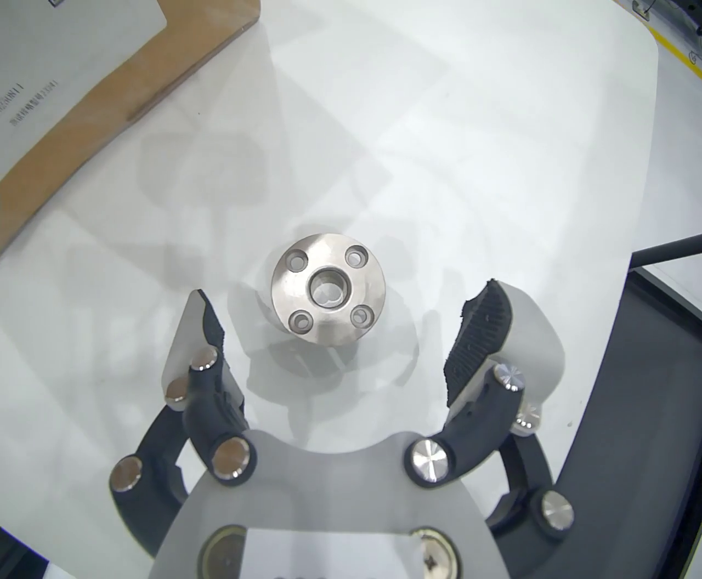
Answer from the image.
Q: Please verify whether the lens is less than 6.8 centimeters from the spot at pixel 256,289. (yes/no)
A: no
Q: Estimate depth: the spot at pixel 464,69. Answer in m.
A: about 0.175 meters
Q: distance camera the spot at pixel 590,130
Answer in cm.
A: about 17.5 centimeters
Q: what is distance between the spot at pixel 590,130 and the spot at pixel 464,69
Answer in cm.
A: about 10.8 centimeters
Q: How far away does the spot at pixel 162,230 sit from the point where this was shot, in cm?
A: about 14.7 centimeters
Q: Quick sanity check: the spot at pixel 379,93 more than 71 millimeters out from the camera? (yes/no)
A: yes
